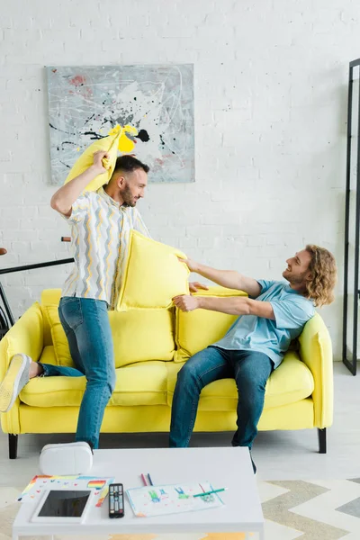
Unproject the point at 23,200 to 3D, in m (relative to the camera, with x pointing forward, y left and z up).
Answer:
(4.36, 1.00, 0.45)

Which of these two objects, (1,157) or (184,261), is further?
(1,157)

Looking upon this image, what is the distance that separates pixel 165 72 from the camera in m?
4.25

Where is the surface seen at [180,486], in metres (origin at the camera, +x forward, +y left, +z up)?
(2.03, 0.00, -0.65)

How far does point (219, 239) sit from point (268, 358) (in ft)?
5.08

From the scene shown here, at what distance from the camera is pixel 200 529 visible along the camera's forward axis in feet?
5.97

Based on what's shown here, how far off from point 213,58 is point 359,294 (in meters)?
1.79

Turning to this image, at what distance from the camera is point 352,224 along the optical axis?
445cm

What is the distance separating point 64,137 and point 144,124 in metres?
0.51

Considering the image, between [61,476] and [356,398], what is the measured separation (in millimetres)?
2254

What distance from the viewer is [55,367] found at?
3094 mm

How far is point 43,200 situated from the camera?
4.37 meters

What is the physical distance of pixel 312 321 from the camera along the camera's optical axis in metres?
3.13

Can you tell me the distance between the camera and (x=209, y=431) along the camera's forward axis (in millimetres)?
3189

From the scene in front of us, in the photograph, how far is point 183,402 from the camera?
2893 mm

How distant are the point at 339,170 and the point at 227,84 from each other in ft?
3.03

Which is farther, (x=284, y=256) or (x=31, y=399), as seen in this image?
(x=284, y=256)

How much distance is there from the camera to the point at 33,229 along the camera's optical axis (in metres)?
4.39

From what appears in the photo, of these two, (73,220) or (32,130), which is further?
(32,130)

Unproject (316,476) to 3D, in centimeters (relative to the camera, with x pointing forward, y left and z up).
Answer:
(285, -57, -87)

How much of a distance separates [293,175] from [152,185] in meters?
0.92
